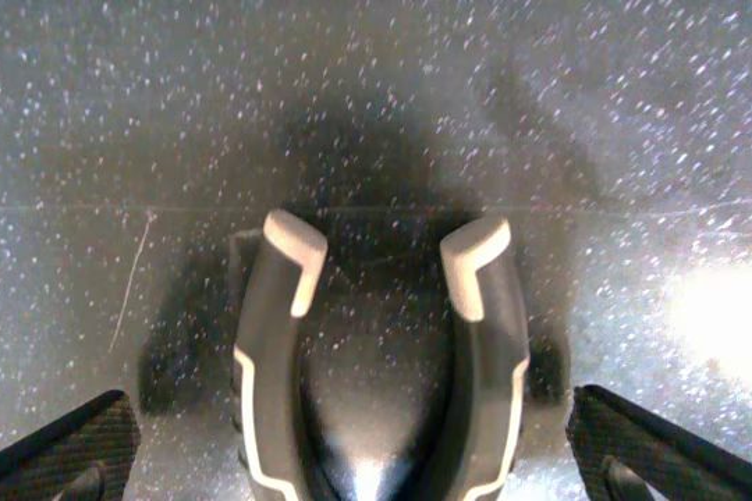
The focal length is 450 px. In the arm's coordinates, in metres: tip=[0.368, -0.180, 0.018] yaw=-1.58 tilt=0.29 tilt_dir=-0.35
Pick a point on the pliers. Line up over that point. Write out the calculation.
Pliers: pixel (461, 475)
Where the gripper would land: (343, 406)
Offset right in the picture: about 0.022 m
Offset up in the picture: about -0.006 m
Picture right, in the arm's axes = (cos(yaw), sin(yaw)) = (cos(-1.58), sin(-1.58)) = (-0.009, -1.000)
Picture up, in the arm's axes = (-sin(yaw), cos(yaw)) = (1.000, -0.009)
Move = offset right * picture right + offset up * picture up = 0.022 * (-0.009, -1.000) + (-0.006) * (1.000, -0.009) = (-0.006, -0.022) m
New position = tip + move = (0.368, -0.180) + (-0.006, -0.022) = (0.362, -0.202) m
Length of the move = sqrt((-0.006)^2 + (-0.022)^2) = 0.023 m
Lined up before the move (within 0.02 m)? 0.023 >= 0.02, so no
